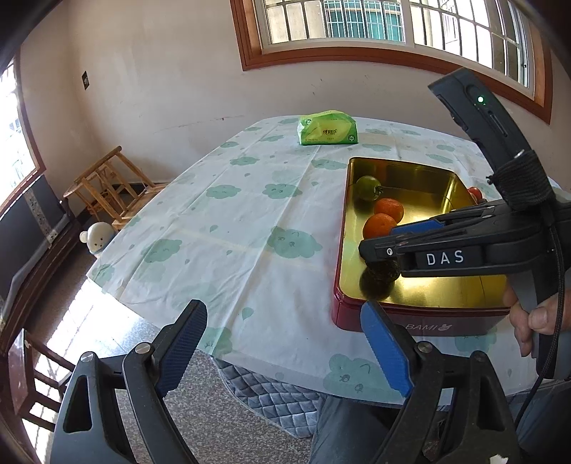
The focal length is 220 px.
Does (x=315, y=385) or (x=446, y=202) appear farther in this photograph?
(x=446, y=202)

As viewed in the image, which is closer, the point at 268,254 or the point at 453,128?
the point at 268,254

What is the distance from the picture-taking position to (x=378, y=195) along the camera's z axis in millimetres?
274

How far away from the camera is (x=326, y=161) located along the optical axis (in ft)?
1.301

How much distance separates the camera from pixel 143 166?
1.567 meters

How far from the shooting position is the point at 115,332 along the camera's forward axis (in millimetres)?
849

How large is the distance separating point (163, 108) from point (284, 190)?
136.4 cm

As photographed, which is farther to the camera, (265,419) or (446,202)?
(265,419)

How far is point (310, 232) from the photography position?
0.266 meters

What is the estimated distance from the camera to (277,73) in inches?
30.43

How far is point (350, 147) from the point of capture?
1.440 ft

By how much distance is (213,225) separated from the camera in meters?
0.301

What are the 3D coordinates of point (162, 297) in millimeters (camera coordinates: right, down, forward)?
(-142, 64, 222)

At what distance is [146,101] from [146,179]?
0.599 metres

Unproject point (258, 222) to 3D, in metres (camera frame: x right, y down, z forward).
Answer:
(-0.034, -0.027, 0.291)

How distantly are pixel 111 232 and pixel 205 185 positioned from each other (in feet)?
3.596

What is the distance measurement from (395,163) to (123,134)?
82.82 inches

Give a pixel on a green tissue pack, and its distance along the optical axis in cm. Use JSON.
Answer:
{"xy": [327, 127], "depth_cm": 43.8}
